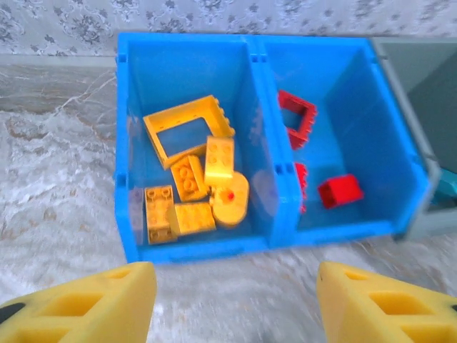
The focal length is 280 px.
Q1. Does the containers near (201, 250) lie left or right of the jaws?
A1. left

Q2. How far forward is the containers near (201, 250), measured from the fingertips along where the gripper points (centimetres)? Roughly is fine.
A2. 15

